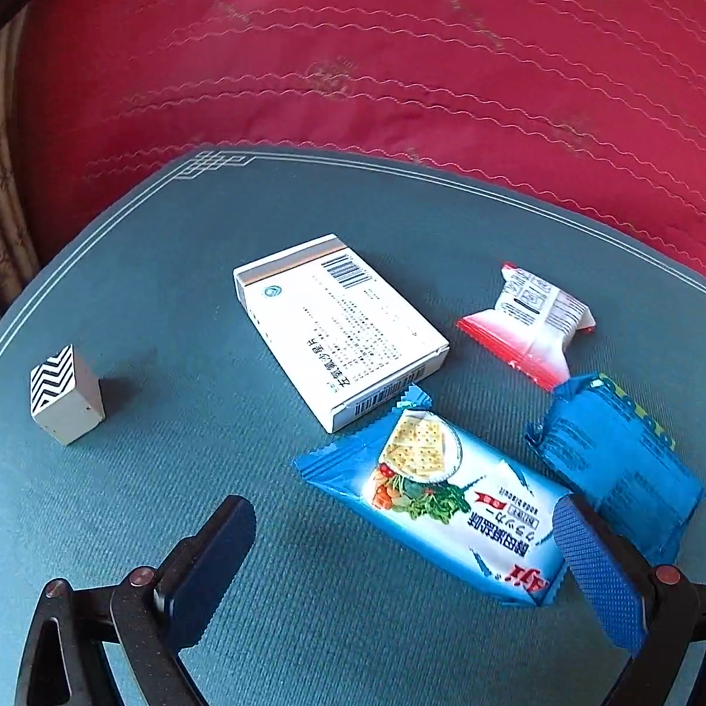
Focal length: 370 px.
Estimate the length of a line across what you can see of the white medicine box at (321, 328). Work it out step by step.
True size ≈ 6.6 cm
Opposite edges: (276, 359), (389, 284)
Size in pixels = √((389 − 276)² + (359 − 284)²) = 136 px
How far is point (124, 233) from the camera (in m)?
0.21
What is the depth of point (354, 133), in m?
0.38
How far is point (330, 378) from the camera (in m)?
0.14
